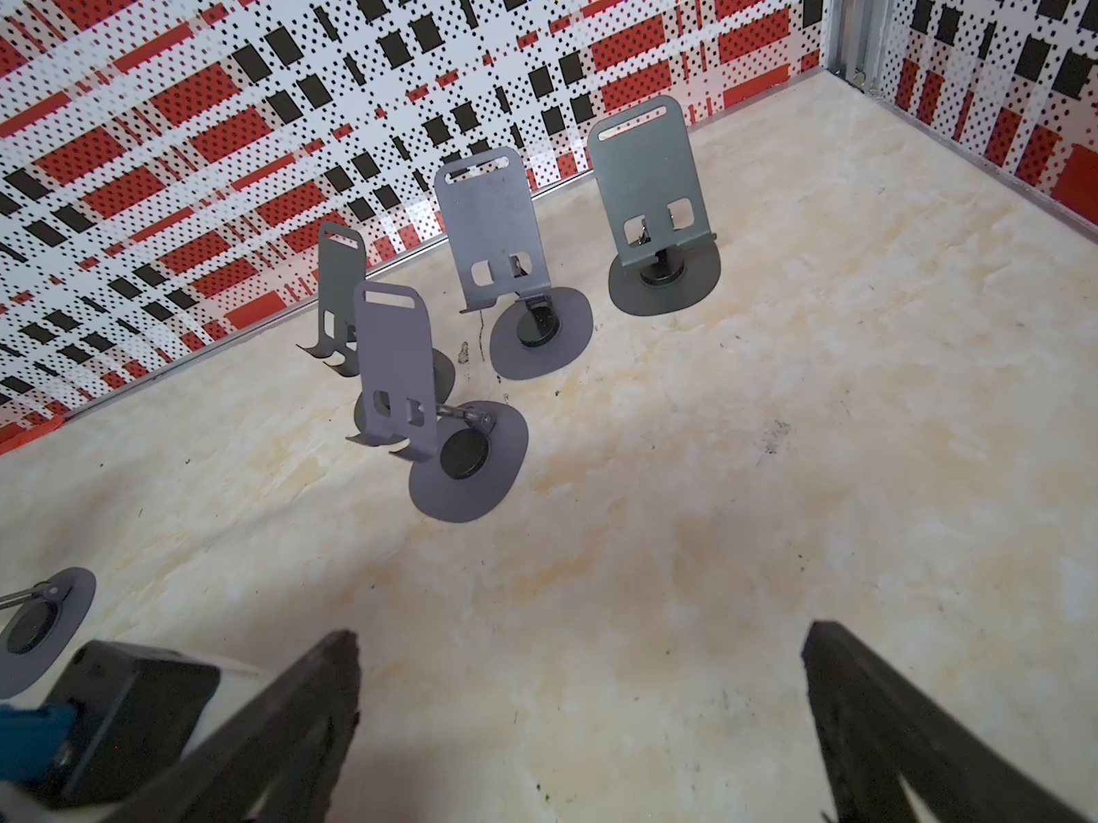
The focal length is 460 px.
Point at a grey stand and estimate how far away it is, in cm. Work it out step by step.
Position in the image: (645, 152)
Endpoints: (608, 218), (701, 195)
Span in pixels = sqrt((701 - 608)^2 + (218 - 195)^2) = 96 px
Physical span: about 5.8 cm
Distance = focal length * physical span / span in pixels = 460 * 5.8 / 96 = 27.8 cm
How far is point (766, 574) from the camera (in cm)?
21.5
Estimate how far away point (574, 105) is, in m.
0.457
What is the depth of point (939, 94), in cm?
39.1
